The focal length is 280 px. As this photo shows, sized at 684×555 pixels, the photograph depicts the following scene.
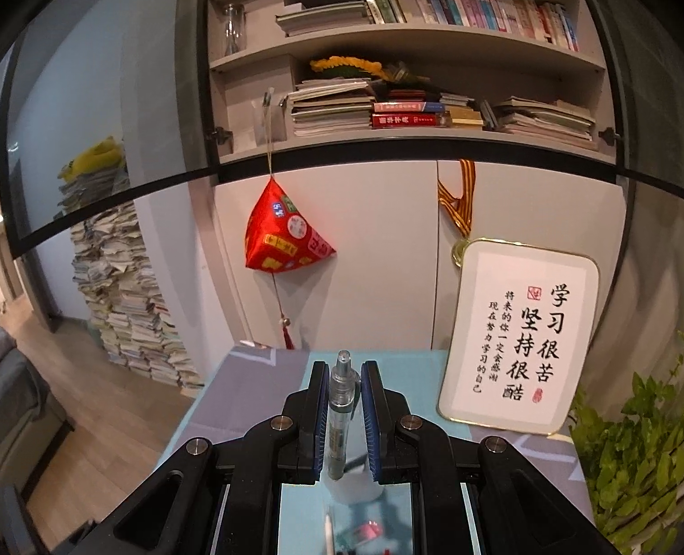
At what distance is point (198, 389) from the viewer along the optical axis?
1023 mm

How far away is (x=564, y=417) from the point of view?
24.5 centimetres

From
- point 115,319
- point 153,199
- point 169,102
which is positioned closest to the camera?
point 169,102

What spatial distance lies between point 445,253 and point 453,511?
0.585 m

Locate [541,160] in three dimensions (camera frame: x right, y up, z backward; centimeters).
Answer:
(43.5, 26.8, -45.7)

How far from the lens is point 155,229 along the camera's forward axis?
0.617 m

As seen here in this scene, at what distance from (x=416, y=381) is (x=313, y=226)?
0.388 m

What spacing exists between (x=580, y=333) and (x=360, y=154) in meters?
0.507

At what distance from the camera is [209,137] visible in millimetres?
557

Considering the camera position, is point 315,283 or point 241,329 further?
point 241,329

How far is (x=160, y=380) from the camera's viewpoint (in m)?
1.110

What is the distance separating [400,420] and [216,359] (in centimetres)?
84.9

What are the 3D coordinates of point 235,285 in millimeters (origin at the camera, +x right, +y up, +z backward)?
(-291, -18, -722)

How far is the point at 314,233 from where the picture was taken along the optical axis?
56.5 cm

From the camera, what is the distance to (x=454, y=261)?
58.2cm

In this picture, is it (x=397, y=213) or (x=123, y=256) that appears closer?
(x=397, y=213)

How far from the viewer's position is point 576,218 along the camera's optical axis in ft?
1.534

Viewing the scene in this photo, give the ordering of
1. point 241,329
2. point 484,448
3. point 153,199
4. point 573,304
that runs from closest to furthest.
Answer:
point 484,448
point 573,304
point 153,199
point 241,329

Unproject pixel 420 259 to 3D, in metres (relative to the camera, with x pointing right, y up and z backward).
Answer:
(0.172, 0.041, -0.598)

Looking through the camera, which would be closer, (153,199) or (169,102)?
(169,102)

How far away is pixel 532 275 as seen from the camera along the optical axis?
10.99 inches

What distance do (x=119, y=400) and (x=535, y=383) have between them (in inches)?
64.06

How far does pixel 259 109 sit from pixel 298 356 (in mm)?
557
